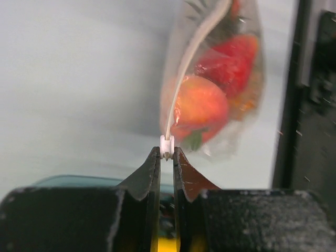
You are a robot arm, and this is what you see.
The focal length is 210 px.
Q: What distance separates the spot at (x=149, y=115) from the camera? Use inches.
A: It's about 14.1 inches away.
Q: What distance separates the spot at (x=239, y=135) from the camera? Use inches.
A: It's about 14.7 inches away.
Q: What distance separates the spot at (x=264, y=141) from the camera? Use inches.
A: It's about 15.0 inches away.
